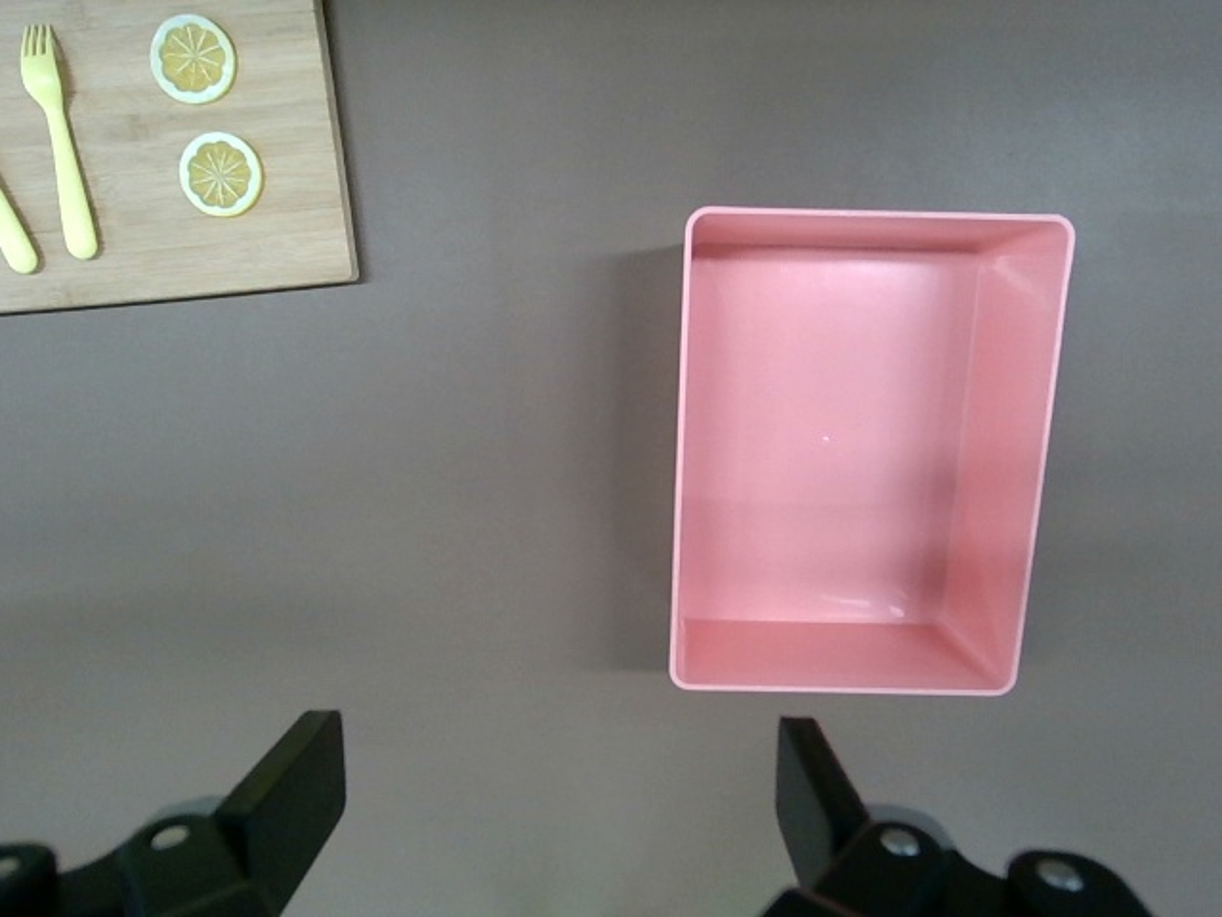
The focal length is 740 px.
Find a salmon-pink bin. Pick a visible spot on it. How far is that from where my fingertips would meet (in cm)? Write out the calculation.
Where the fingertips would meet: at (567, 730), depth: about 16.4 cm
Salmon-pink bin: at (867, 363), depth: about 56.4 cm
Forward = object depth - fingertip depth = 56.4 - 16.4 = 40.0 cm
Right of the fingertips: about 20.4 cm
Down from the fingertips: about -13.4 cm
Distance = sqrt(forward^2 + right^2 + down^2) = sqrt(40.0^2 + 20.4^2 + (-13.4)^2) = 46.9 cm
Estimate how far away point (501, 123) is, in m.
0.54
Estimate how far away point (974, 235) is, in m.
0.51
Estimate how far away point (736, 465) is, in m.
0.58
